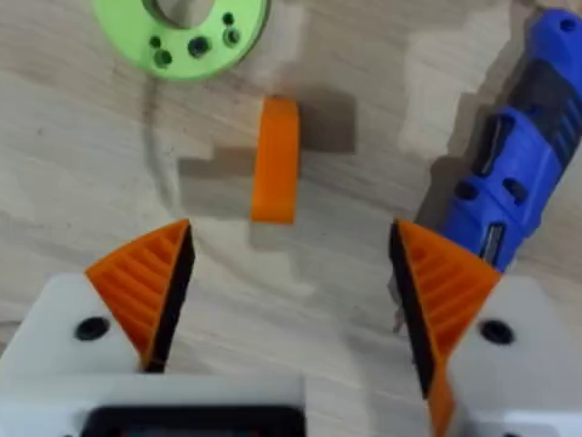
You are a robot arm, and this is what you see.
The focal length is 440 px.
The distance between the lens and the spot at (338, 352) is 343 mm.
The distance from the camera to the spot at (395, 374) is 353 mm.
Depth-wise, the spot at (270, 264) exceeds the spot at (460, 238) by 46 mm.
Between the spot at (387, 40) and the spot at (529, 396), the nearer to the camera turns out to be the spot at (529, 396).
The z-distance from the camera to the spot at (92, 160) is 273 mm.
